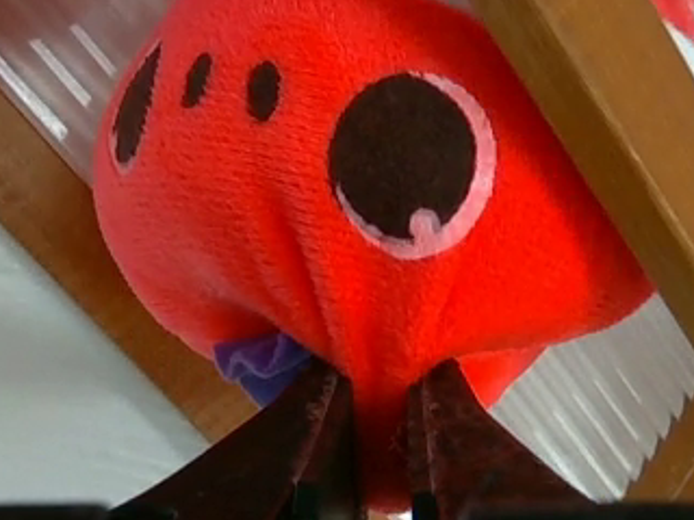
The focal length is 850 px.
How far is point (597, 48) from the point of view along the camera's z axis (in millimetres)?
97

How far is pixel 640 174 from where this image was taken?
0.100 m

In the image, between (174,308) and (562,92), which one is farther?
(174,308)

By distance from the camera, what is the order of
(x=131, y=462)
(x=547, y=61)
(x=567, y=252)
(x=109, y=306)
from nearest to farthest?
(x=547, y=61)
(x=567, y=252)
(x=109, y=306)
(x=131, y=462)

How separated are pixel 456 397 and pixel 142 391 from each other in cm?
13.9

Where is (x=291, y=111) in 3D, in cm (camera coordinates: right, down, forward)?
(-0.7, -2.0, 11.3)

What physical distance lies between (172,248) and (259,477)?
49 mm

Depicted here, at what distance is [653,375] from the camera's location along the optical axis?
0.313m

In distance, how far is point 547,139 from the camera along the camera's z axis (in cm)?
11.4

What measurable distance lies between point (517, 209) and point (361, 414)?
36mm

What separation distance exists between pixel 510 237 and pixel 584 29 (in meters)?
0.031

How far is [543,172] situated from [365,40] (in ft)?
0.098

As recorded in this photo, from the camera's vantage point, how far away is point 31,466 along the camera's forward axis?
0.217 meters

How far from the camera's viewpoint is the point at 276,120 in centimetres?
11.3

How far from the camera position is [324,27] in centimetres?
11.4

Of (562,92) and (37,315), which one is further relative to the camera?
(37,315)

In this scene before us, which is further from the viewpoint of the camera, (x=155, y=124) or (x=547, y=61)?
(x=155, y=124)

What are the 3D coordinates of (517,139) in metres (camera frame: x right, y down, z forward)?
(0.023, -0.016, 0.113)

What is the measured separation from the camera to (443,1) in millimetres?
115

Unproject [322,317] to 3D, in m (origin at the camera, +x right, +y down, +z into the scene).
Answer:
(-0.003, 0.008, 0.118)

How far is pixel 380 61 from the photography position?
0.112 metres

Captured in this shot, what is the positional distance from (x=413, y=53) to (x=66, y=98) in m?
0.123

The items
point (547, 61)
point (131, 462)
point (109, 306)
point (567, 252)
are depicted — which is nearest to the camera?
point (547, 61)
